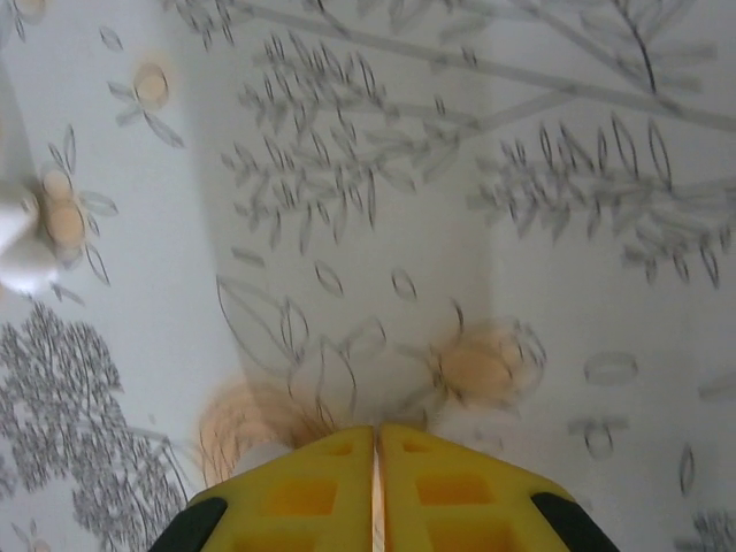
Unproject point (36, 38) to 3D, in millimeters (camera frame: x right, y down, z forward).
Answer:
(-78, -55, 104)

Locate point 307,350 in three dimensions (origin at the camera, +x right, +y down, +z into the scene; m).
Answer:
(-0.014, 0.016, 0.096)

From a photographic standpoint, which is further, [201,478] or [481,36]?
[201,478]

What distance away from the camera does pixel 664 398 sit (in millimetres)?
77

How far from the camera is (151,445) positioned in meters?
0.114

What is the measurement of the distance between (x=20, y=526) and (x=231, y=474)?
83 mm

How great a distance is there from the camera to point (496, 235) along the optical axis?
0.081 m

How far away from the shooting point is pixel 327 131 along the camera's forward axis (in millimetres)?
87

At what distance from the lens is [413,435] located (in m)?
0.083

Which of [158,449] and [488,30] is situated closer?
[488,30]

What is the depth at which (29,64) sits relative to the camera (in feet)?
0.347

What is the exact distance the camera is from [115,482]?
12.0 cm

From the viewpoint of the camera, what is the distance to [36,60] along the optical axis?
0.344 feet

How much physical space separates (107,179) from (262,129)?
0.043 meters

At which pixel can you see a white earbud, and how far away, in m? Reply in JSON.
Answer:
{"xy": [21, 236], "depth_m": 0.107}

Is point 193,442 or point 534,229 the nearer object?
point 534,229

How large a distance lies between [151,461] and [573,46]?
131 mm

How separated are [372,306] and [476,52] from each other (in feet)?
0.163
